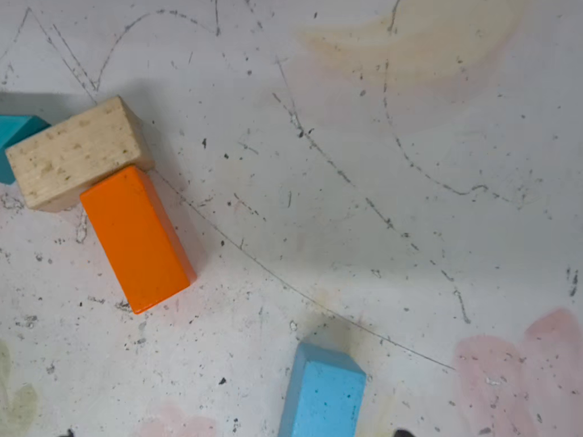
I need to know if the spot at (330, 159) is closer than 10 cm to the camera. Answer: no
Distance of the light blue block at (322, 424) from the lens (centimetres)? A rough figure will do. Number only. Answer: 18
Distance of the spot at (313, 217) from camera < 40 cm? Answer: yes
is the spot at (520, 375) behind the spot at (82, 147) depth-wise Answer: yes
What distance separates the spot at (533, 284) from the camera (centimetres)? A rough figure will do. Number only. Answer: 22
